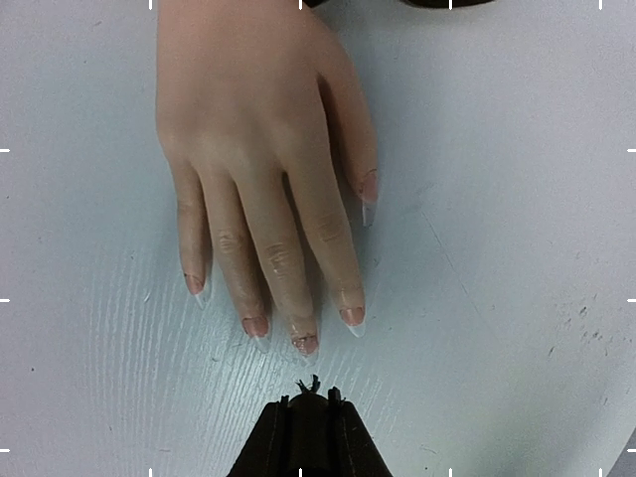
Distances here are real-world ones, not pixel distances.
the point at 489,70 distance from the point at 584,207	98 mm
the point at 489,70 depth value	151 mm
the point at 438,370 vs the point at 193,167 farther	The point at 438,370
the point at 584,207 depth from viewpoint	158 mm
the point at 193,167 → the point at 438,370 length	152 mm
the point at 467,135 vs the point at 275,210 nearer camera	The point at 275,210
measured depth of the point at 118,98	145 mm
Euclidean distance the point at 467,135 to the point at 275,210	103 mm
